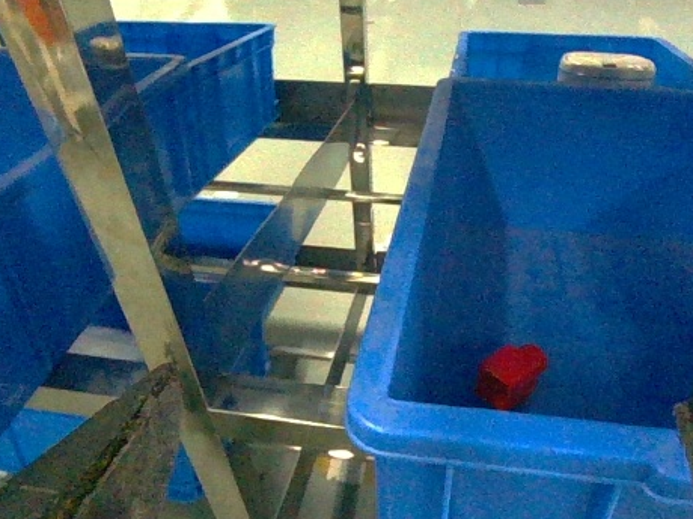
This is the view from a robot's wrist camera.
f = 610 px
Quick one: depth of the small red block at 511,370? Around 45.6 cm
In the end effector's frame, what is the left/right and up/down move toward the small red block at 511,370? 9.0 cm to the right; 23.8 cm down
